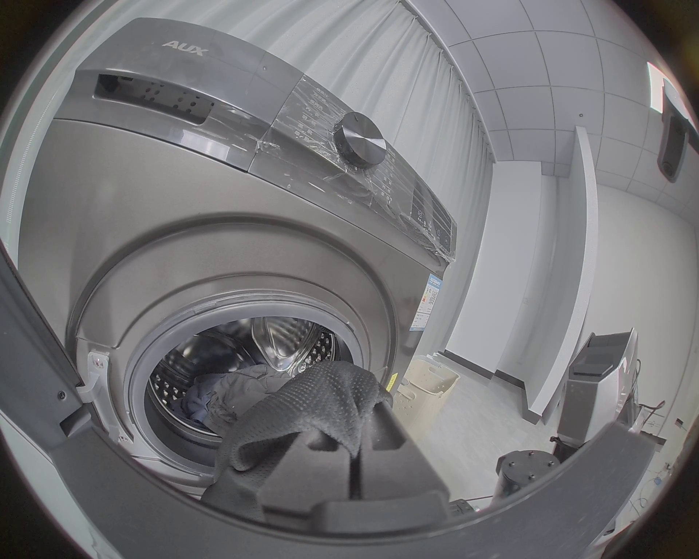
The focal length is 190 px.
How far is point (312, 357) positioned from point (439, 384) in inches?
28.91

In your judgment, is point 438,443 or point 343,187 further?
point 438,443

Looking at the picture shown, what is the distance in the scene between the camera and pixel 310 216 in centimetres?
16.4

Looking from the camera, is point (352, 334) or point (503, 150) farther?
point (503, 150)

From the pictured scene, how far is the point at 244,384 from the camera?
0.302 m

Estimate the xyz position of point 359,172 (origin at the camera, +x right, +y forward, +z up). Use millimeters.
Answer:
(11, 172, 105)

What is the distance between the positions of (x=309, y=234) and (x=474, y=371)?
2.579 m

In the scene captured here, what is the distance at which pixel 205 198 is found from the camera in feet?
0.360

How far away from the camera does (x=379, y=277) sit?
0.239 metres

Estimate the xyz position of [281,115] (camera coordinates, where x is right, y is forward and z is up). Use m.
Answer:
(-0.053, 0.115, 0.129)

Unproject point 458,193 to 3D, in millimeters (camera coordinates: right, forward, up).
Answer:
(977, 1459, 766)

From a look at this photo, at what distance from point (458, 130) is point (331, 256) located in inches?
78.74

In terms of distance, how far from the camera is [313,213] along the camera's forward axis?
0.164 meters

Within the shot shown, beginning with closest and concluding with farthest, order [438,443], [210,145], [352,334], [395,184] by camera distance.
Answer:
[210,145] < [395,184] < [352,334] < [438,443]

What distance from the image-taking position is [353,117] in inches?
5.78

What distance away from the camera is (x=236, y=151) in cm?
11.0

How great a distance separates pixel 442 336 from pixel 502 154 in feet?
8.384

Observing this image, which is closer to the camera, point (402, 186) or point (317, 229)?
point (317, 229)

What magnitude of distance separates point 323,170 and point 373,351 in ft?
0.857

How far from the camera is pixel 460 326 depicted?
2.114m

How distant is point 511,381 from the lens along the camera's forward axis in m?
1.670

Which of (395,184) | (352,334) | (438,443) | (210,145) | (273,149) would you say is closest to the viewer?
(210,145)

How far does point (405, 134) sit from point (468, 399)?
197.5 cm
